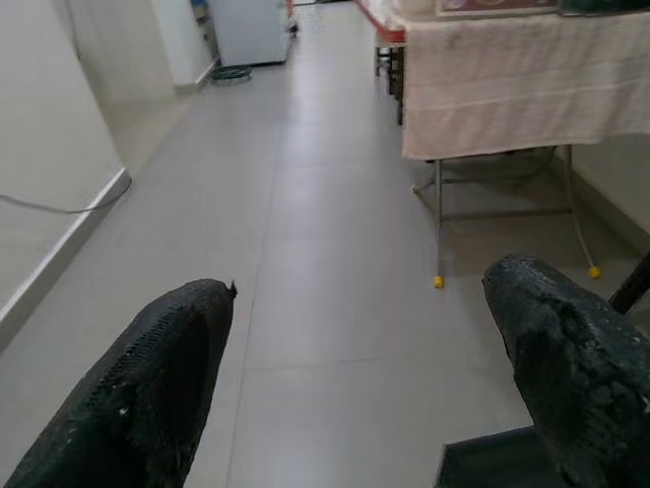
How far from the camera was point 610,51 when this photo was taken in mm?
593

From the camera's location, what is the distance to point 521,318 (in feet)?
0.264

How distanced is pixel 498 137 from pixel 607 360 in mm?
678

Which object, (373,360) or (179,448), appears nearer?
(179,448)

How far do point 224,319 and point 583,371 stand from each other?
0.069 m

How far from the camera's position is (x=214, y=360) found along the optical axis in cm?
8.8

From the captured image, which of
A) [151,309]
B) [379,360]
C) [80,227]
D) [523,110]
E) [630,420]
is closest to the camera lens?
[630,420]

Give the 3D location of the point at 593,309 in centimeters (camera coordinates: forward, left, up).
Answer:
(7.1, -4.6, -1.2)

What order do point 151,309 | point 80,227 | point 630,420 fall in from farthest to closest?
point 80,227
point 151,309
point 630,420

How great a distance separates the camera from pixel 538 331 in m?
0.075

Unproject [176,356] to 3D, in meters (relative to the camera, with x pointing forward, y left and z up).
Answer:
(0.072, 0.026, -0.020)

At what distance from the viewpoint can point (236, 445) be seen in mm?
804

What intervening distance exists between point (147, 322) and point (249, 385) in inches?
35.24

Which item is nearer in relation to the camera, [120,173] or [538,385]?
[538,385]

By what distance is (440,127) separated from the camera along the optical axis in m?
0.660

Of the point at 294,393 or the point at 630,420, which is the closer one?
the point at 630,420

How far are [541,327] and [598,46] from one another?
2.254 ft

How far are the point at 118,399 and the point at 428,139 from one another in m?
0.669

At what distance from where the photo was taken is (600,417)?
61 mm

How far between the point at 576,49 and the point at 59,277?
1.402 metres

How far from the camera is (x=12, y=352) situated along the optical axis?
1024 mm

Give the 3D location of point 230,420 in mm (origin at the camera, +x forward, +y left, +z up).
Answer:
(845, 200, -371)

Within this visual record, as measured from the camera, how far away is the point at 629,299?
2.649 ft
